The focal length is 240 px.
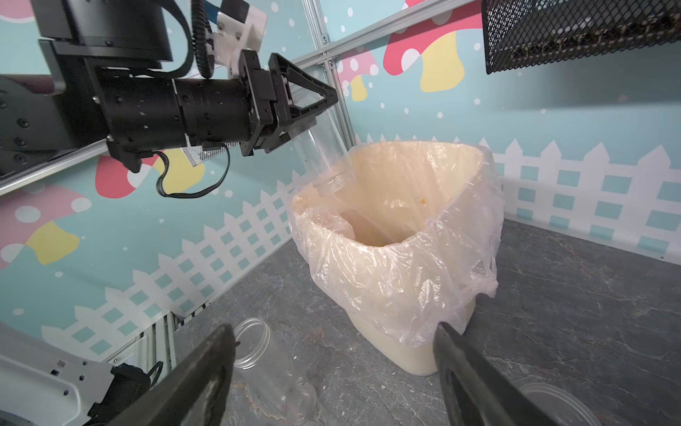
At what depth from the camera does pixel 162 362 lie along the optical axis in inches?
19.06

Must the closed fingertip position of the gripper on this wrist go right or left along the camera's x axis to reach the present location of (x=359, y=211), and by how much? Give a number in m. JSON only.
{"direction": "right", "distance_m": 0.040}

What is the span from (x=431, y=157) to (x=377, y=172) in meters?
0.097

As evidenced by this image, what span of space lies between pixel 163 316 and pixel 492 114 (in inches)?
36.48

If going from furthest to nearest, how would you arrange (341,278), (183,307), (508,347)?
(183,307) → (508,347) → (341,278)

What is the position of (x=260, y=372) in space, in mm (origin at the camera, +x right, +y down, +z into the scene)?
(-90, 187, 287)

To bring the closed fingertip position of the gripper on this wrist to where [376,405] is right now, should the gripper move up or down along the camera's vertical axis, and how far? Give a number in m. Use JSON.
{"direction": "down", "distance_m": 0.218}

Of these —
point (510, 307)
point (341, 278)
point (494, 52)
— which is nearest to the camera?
point (341, 278)

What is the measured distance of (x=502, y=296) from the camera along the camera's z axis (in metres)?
0.406

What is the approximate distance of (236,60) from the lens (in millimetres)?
241

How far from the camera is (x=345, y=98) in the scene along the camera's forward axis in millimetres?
798

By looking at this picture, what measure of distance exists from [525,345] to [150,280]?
0.795m

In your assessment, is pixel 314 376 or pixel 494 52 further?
pixel 314 376

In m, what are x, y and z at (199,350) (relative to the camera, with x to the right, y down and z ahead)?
(-0.043, 0.043, 0.076)

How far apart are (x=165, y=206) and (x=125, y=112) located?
48.6 centimetres

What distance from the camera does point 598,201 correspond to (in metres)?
0.429

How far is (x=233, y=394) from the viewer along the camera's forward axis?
42.3cm

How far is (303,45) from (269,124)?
2.026 ft

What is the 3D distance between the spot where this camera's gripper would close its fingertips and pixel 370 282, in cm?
11.9

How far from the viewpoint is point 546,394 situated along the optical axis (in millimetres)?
214

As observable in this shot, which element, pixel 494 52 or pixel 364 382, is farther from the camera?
pixel 364 382

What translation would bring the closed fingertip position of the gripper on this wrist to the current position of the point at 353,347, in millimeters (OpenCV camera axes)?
(32, 182, 325)

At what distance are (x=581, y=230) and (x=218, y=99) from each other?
66.2 cm

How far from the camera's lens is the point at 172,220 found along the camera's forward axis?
610 millimetres

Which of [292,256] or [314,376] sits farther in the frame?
[292,256]

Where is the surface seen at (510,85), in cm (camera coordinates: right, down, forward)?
(33.0, -21.2, 44.6)

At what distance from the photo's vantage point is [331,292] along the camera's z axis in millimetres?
245
